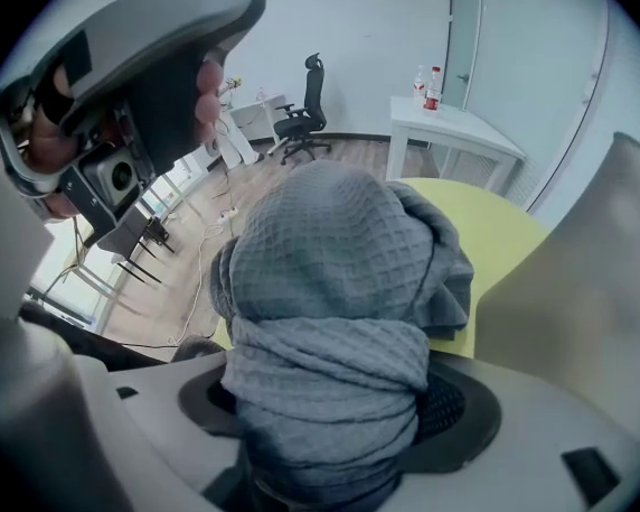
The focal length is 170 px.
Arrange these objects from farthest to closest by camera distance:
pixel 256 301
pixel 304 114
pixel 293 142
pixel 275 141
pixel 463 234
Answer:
pixel 275 141, pixel 293 142, pixel 304 114, pixel 463 234, pixel 256 301

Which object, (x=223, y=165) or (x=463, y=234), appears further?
(x=223, y=165)

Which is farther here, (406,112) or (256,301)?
(406,112)

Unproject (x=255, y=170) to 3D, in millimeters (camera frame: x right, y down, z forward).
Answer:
(-837, -1099, 2026)

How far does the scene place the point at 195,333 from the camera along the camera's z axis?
3.103 ft

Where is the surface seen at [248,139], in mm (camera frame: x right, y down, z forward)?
(-1233, -1994, 2518)

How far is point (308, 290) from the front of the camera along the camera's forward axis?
74 millimetres

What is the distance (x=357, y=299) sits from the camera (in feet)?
0.232

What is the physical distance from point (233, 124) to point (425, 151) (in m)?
2.580

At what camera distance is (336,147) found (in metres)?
2.111

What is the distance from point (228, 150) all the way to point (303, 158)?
1072 mm

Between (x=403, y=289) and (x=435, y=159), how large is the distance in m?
2.423

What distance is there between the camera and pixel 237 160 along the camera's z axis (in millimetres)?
2196

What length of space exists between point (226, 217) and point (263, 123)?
181.3cm

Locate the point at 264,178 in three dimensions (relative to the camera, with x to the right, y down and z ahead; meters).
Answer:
(-0.651, -0.902, 1.866)

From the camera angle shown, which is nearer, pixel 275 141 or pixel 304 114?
pixel 304 114

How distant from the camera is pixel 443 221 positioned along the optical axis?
0.262ft

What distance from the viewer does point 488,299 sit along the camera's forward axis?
0.475 feet

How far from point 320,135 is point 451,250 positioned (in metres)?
2.845

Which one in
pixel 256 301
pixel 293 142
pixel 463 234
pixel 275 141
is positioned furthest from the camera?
pixel 275 141

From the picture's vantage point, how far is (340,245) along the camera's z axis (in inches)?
3.08

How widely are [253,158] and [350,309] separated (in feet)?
8.771

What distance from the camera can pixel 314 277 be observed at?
0.073m
